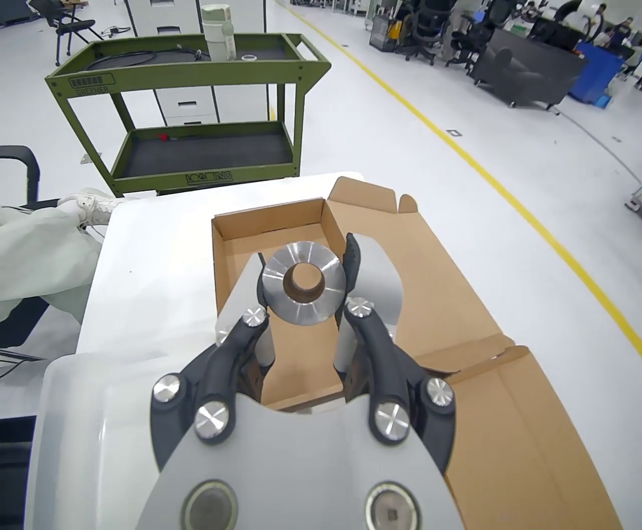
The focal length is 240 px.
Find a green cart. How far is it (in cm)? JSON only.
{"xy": [183, 157], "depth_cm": 92.2}
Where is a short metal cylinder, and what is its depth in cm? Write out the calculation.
Pixel: (299, 306)
Edges: (296, 242), (312, 325)
Size in the image = √((312 − 296)² + (325 − 242)²) = 85 px
Physical size ≈ 3.9 cm
Depth = focal length × physical size / size in the image = 240 × 3.9 / 85 = 11.0 cm
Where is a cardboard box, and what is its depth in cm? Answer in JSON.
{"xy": [520, 470], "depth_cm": 27.8}
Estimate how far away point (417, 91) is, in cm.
263.3
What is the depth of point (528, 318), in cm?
108.9
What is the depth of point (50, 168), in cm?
141.9
